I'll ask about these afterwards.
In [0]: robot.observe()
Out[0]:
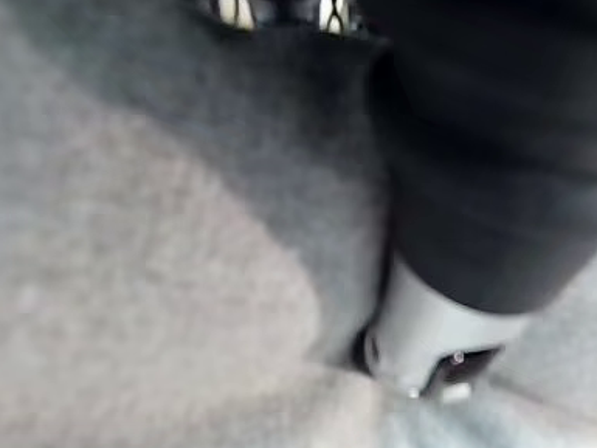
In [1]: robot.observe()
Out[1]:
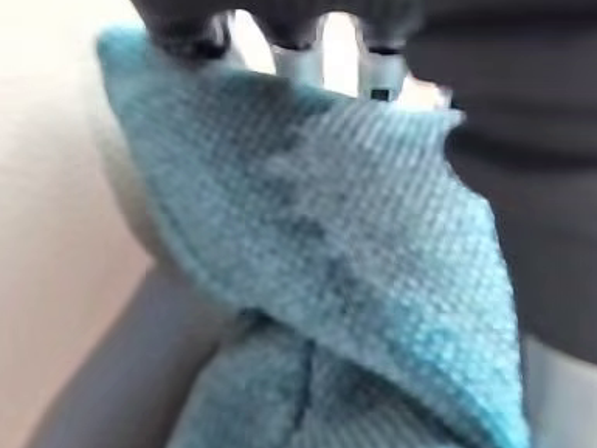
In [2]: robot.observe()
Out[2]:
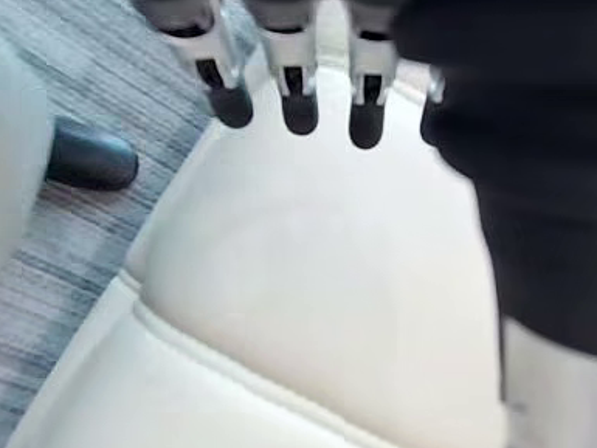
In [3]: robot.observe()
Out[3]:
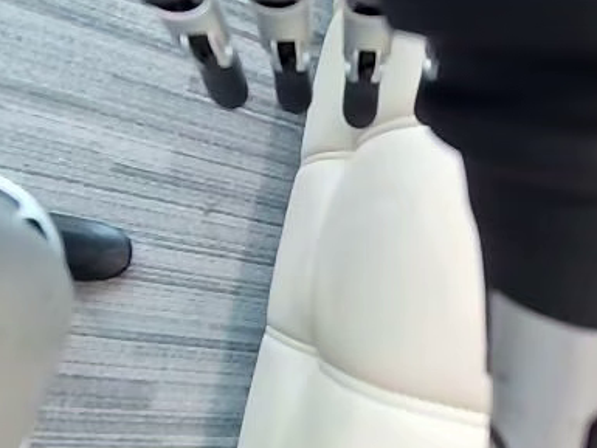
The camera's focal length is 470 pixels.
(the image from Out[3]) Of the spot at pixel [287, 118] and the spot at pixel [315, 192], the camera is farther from the spot at pixel [287, 118].
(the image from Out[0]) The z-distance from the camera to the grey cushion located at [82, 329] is 7.6 centimeters.
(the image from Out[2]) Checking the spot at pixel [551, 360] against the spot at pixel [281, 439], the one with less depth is the spot at pixel [551, 360].
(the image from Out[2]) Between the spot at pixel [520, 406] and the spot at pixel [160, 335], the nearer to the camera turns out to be the spot at pixel [520, 406].
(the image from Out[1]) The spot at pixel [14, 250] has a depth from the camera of 10.5 centimeters.
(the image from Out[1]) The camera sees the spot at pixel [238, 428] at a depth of 11.2 centimeters.
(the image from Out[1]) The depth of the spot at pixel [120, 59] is 11.7 centimeters.
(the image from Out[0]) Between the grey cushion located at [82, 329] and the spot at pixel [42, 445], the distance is 1.9 centimeters.
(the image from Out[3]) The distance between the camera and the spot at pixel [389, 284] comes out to 27.7 centimeters.
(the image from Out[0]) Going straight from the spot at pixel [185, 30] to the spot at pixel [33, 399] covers 6.0 centimeters.
